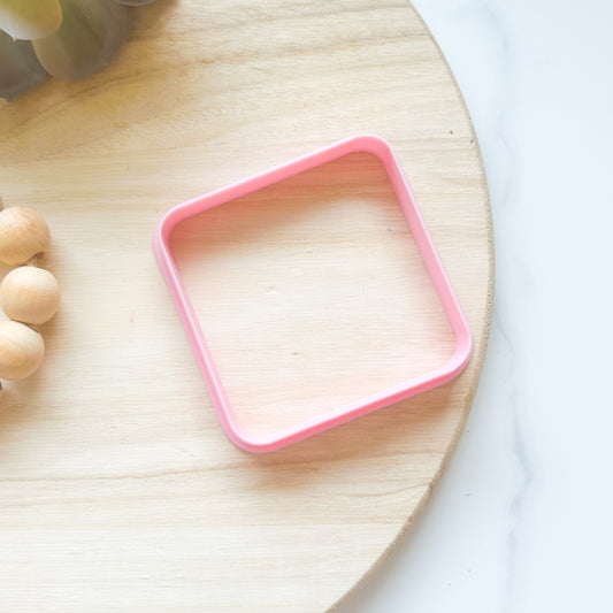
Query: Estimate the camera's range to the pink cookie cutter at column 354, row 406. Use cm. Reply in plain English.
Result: The depth of the pink cookie cutter at column 354, row 406 is 33.2 centimetres.
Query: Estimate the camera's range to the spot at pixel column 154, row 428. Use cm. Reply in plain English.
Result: The depth of the spot at pixel column 154, row 428 is 34.1 centimetres.
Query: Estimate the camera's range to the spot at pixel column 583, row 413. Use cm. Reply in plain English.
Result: The depth of the spot at pixel column 583, row 413 is 36.4 centimetres.
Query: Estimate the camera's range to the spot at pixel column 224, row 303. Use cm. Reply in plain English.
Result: The depth of the spot at pixel column 224, row 303 is 35.1 centimetres.
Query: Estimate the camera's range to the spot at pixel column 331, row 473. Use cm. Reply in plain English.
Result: The depth of the spot at pixel column 331, row 473 is 33.7 centimetres.
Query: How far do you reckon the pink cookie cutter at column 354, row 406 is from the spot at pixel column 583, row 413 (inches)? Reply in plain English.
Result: The segment joining the pink cookie cutter at column 354, row 406 and the spot at pixel column 583, row 413 has a length of 3.2 inches.
